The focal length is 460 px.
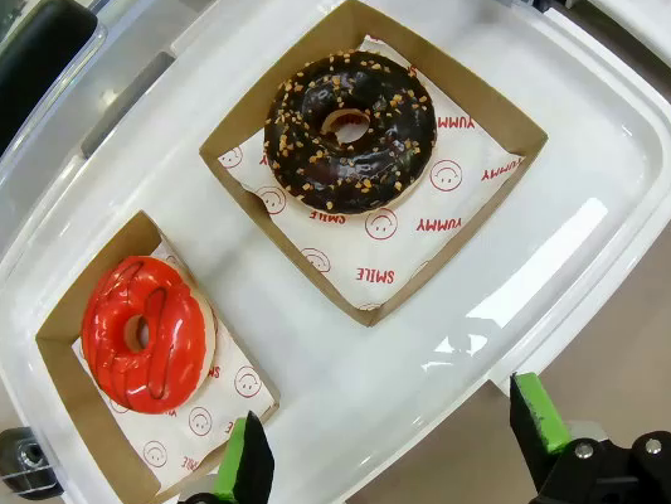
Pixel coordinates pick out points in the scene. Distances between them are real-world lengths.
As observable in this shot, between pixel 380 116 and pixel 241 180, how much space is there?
0.088 meters

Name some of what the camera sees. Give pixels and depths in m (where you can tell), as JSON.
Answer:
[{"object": "red donut", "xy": [147, 333]}, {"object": "chocolate nut donut", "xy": [351, 135], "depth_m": 0.249}]

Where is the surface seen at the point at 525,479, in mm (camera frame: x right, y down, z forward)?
(108, 128, 222)

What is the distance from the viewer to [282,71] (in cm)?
25.2

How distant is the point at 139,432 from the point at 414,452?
0.160 meters

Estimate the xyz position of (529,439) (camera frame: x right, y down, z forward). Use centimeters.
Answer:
(5.1, 4.9, 10.5)

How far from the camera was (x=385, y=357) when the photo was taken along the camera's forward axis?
230mm

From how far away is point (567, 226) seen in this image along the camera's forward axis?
0.226m

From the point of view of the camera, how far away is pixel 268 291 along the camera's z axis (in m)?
0.245

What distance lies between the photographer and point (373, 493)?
22.6 cm

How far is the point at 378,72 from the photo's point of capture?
0.231 m

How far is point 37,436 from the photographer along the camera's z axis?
0.224 m

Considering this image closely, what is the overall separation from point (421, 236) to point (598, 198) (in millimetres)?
105

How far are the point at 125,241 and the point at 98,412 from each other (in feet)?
0.353

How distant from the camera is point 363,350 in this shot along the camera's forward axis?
0.233 metres
